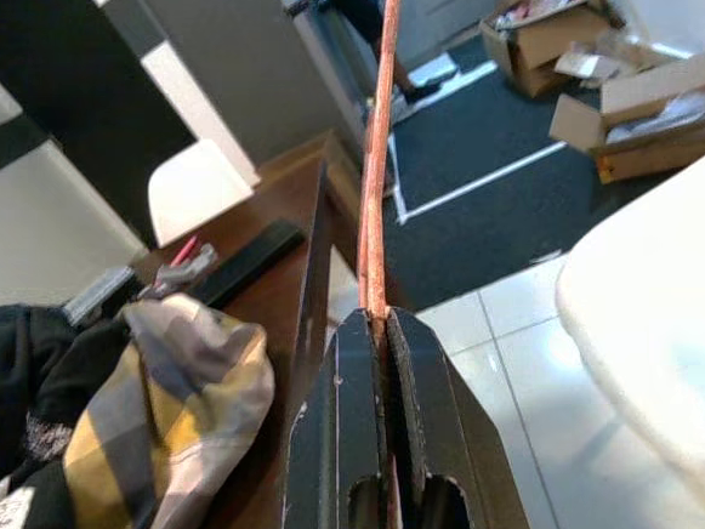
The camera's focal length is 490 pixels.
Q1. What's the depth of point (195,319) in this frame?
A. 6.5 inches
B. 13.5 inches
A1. B

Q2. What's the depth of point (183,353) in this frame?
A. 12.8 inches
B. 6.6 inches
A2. A

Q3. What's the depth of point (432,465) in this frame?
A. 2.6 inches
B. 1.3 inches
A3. A

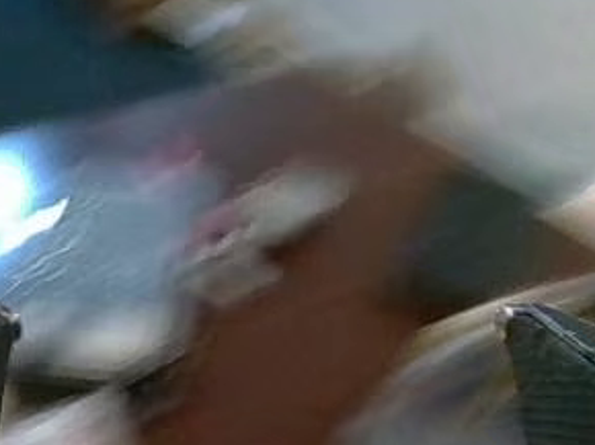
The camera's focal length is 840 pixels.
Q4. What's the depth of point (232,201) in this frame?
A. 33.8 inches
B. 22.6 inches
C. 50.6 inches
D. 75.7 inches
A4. B

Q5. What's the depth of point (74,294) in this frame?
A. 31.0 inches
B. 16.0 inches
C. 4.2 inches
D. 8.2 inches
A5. B

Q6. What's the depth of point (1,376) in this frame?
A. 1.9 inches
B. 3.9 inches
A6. B

